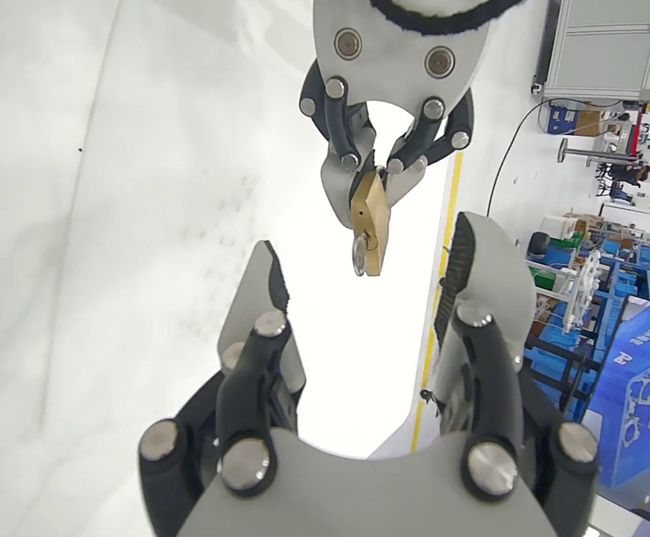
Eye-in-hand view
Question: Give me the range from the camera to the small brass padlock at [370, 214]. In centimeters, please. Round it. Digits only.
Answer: 16

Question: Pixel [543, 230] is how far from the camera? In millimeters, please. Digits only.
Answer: 4006

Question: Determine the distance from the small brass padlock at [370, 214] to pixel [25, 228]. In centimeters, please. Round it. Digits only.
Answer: 21

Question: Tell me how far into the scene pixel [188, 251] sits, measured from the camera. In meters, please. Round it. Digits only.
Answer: 0.27

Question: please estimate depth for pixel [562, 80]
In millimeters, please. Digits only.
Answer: 2388

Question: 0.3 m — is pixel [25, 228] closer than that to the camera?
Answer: Yes.

